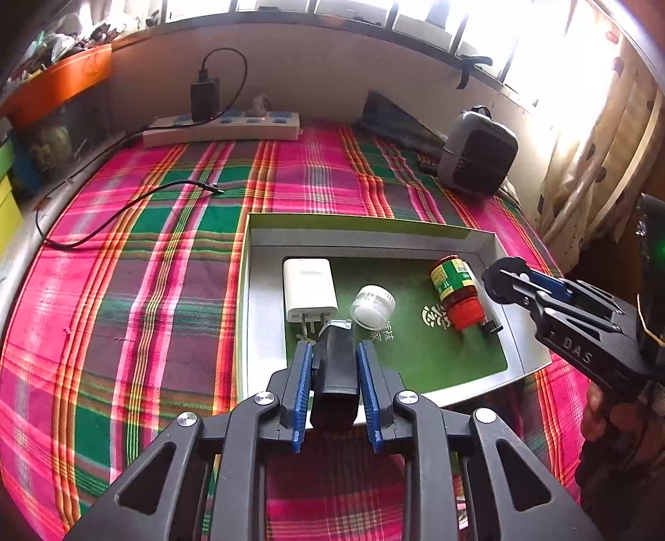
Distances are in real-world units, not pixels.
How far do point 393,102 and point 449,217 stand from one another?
25.2 centimetres

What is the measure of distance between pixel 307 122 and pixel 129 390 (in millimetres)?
467

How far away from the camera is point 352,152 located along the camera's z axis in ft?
1.159

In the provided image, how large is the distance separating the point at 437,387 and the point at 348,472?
8.6 cm

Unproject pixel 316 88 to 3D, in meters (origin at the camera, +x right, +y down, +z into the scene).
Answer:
(-0.027, -0.349, 0.363)

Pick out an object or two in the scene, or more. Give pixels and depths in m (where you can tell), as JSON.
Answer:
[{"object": "power strip", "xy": [225, 127], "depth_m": 0.302}, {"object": "red-capped bottle", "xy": [455, 291], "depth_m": 0.181}, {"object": "white charger", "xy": [308, 287], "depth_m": 0.165}, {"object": "loose cable", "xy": [126, 207]}, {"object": "small white jar", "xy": [372, 306], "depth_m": 0.162}, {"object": "plaid cloth", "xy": [146, 291], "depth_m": 0.159}]

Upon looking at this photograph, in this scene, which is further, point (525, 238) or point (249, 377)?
point (525, 238)

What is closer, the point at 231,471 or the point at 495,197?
the point at 231,471

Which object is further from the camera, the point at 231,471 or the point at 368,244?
the point at 368,244

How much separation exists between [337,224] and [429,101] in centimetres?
41.2

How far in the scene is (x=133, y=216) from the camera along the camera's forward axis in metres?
0.197

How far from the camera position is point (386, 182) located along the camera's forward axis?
30.0 centimetres

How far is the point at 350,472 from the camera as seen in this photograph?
0.120 m

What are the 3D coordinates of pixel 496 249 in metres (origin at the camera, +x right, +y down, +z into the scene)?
(0.171, -0.034, 0.224)

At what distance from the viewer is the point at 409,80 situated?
35.4 cm

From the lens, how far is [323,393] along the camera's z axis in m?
0.087

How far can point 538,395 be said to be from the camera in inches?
6.64

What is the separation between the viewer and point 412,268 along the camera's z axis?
222mm
